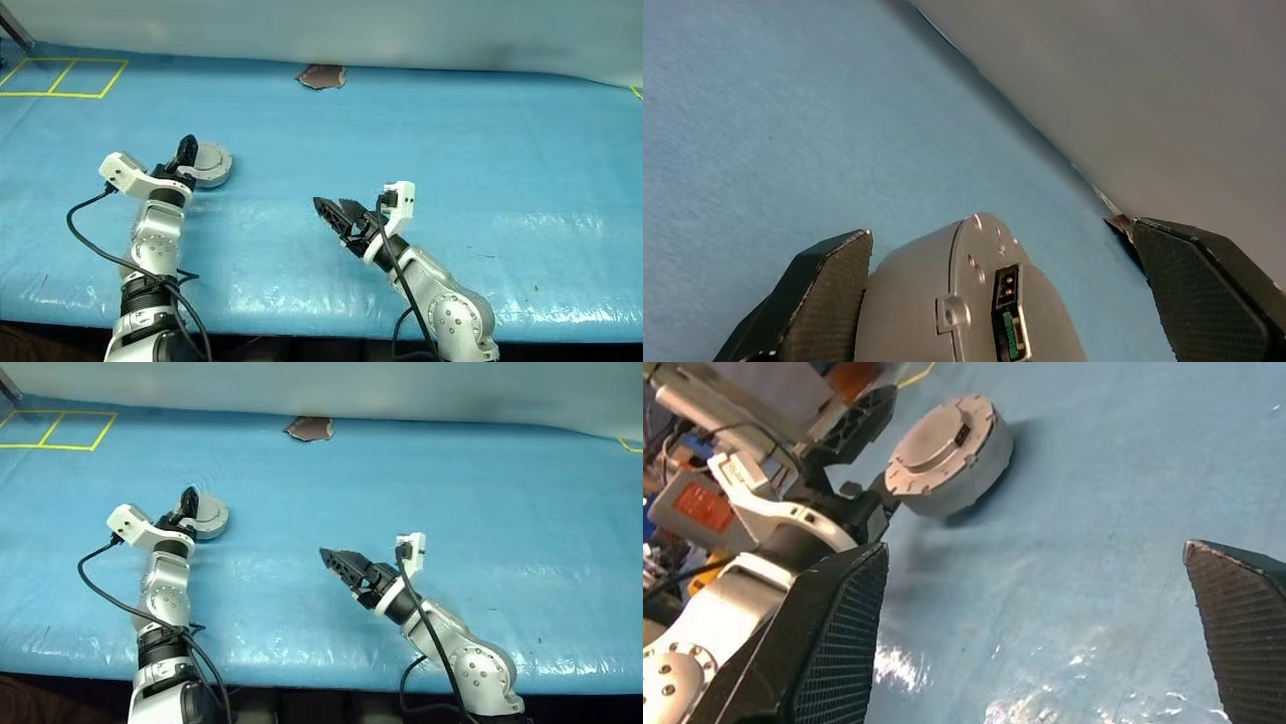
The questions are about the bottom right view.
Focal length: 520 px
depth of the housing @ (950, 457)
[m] 0.347
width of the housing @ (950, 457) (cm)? 9.1
